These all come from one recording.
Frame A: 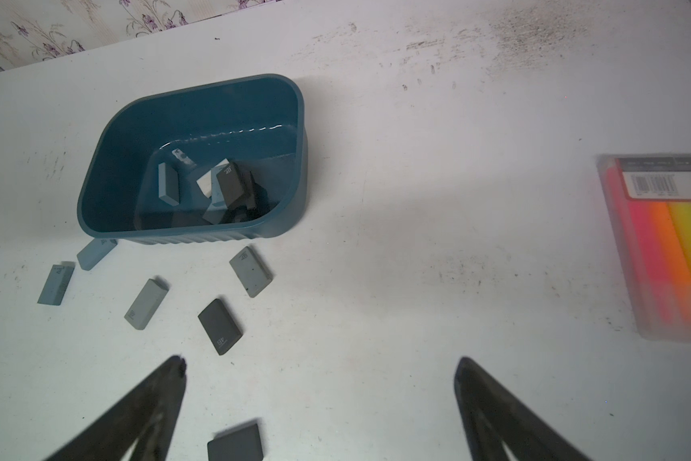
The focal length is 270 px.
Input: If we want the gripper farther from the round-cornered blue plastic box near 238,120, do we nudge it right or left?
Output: right
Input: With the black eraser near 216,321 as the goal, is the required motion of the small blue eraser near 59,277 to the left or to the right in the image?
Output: right
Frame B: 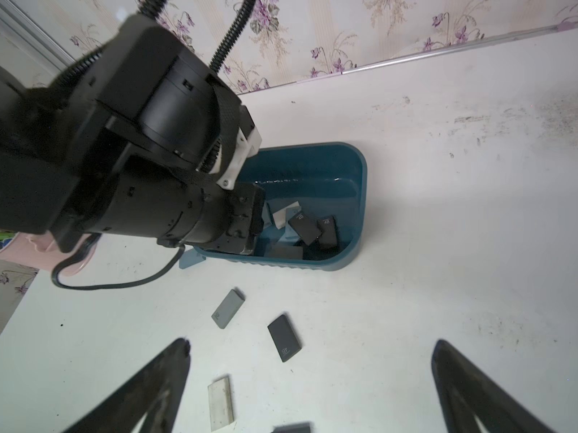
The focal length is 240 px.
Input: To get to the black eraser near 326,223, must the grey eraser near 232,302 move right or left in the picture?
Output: right
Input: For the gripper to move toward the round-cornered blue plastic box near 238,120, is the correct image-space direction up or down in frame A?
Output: up
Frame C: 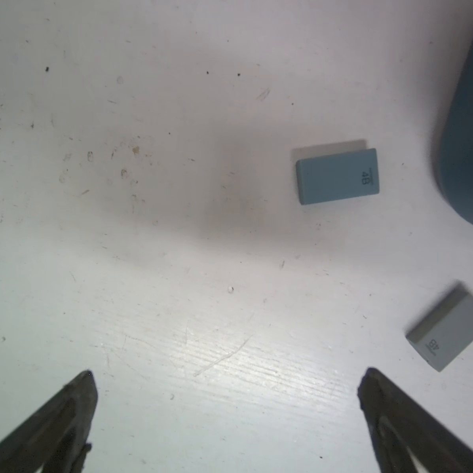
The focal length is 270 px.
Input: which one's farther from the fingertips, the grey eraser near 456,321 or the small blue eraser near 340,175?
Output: the grey eraser
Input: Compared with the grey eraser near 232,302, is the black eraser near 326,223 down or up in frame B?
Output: up
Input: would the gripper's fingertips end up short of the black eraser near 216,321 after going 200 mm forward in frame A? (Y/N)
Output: N
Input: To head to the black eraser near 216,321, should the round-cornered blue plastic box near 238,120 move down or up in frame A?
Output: down
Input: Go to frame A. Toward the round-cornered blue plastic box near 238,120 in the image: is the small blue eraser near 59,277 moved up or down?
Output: up
